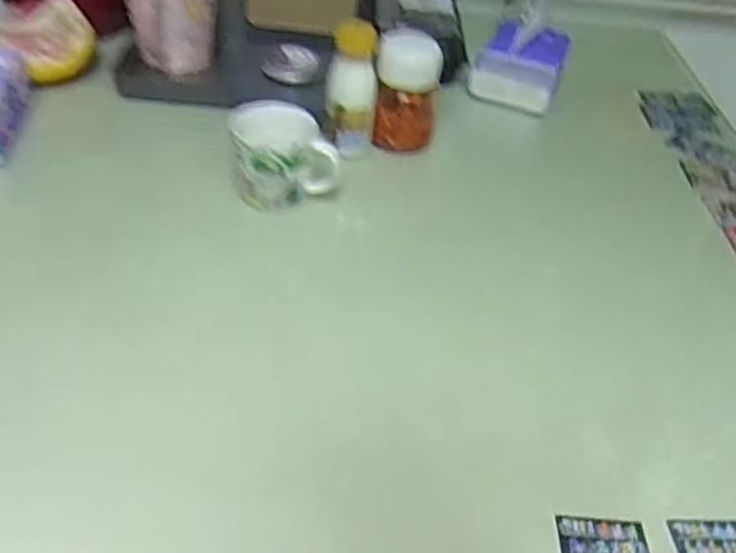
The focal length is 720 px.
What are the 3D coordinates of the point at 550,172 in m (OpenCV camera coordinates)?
(0.225, -0.129, 0.886)

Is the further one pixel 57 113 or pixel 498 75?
pixel 498 75

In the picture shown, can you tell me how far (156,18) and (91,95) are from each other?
0.453ft

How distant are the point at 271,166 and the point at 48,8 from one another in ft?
1.32

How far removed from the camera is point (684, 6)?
1.15 m

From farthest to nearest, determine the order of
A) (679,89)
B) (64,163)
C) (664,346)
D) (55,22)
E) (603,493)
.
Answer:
(679,89), (55,22), (64,163), (664,346), (603,493)

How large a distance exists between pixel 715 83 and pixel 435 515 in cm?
100.2

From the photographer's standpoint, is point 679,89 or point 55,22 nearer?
point 55,22

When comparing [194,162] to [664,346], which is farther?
[194,162]

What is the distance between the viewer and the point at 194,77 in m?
0.88

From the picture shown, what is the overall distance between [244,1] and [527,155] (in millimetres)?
398

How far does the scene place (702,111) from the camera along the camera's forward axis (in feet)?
3.17

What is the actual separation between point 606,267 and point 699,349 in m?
0.13

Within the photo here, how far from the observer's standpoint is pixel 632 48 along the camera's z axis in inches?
44.61

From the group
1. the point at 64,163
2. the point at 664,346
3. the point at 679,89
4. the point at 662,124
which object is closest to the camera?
the point at 664,346

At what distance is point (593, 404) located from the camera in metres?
0.56

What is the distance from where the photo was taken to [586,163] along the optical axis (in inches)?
35.12

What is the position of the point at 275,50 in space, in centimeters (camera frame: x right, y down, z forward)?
(-10.9, -26.7, 84.7)

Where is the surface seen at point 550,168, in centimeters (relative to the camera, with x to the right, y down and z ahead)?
(22.6, -13.4, 89.2)

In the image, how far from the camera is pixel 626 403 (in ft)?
1.84

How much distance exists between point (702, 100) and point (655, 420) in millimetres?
636

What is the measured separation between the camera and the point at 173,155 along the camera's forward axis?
0.78 m

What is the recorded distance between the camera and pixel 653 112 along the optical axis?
0.96 metres
